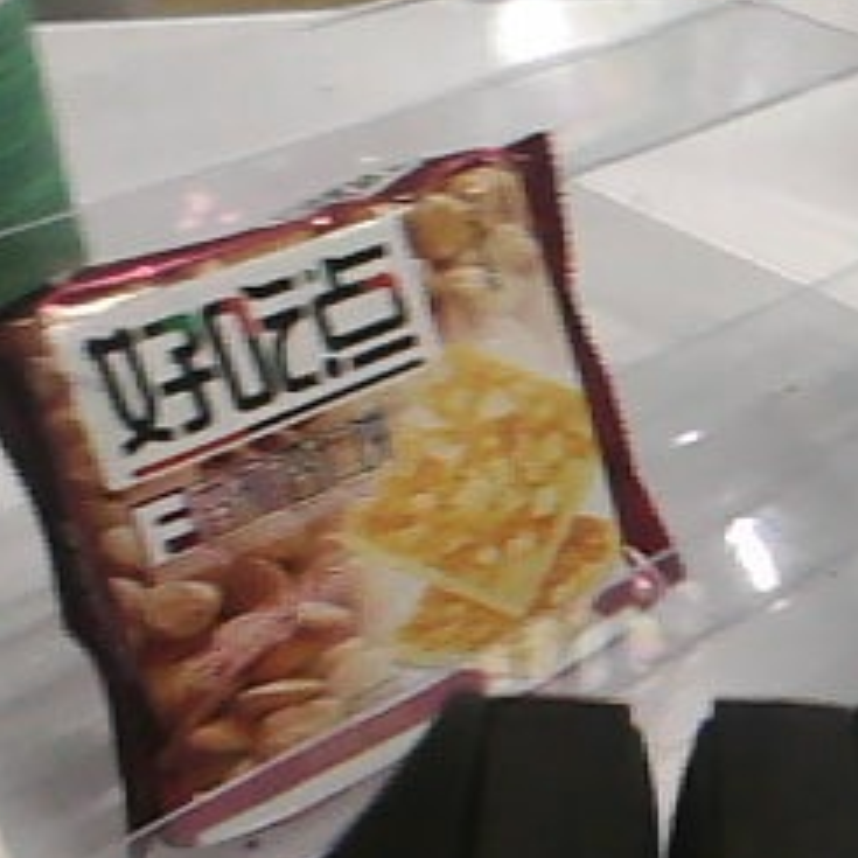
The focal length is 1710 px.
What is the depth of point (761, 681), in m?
0.426
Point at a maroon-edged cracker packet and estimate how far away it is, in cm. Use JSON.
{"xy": [313, 443], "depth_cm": 36.2}
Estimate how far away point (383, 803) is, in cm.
9.7
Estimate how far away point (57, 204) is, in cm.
37.1
